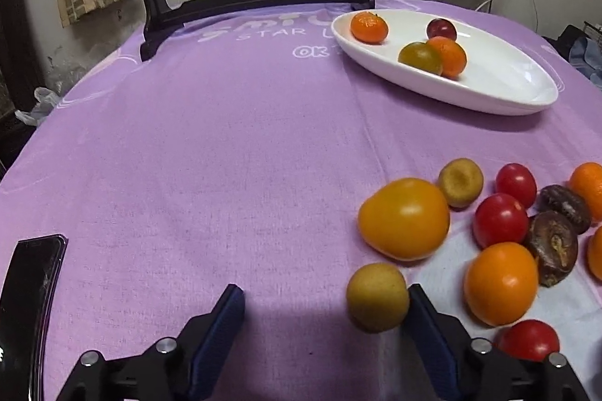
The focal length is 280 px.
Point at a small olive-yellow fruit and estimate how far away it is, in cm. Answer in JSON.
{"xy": [377, 297], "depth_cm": 10.2}
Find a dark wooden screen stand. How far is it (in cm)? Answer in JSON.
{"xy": [253, 2], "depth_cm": 33.9}
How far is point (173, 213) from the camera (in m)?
0.145
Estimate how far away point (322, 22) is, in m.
0.323
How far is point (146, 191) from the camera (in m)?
0.155
